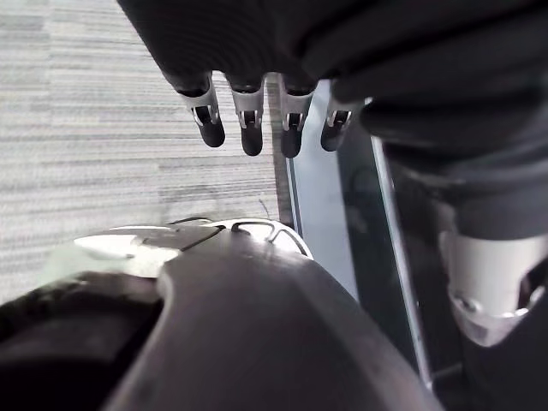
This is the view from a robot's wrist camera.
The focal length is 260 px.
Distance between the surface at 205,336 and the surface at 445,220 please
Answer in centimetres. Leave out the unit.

7.5

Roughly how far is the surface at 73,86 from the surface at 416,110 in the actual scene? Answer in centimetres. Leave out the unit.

66.0

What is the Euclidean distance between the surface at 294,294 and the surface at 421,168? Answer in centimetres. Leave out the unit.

5.4

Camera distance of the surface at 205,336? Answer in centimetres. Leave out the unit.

6.8

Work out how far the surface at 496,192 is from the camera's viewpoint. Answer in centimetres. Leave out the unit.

6.2

